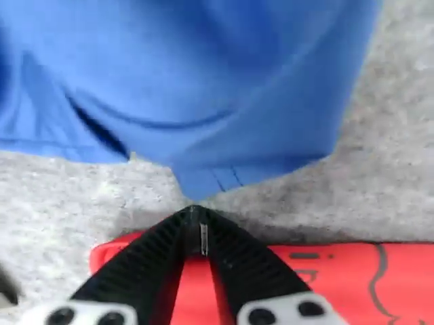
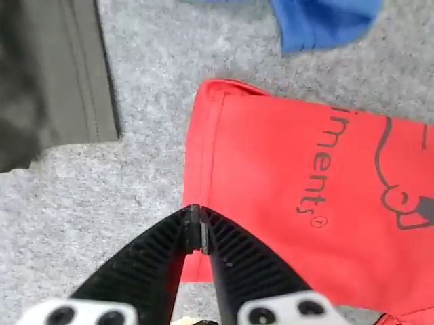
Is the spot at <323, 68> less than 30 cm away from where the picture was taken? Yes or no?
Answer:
yes
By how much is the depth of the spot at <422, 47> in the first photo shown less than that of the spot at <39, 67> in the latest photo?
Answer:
9.0 cm
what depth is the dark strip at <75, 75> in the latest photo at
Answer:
17.3 cm
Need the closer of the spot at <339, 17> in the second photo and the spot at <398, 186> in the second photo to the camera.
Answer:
the spot at <339, 17> in the second photo
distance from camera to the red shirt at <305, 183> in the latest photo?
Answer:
19.1 cm
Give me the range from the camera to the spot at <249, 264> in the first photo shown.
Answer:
9.3 cm
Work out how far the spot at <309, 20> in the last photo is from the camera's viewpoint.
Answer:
15.3 cm
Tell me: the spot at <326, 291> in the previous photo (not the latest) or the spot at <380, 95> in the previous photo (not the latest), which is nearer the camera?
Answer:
the spot at <380, 95> in the previous photo (not the latest)
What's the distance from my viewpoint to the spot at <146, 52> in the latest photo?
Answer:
17.0 cm
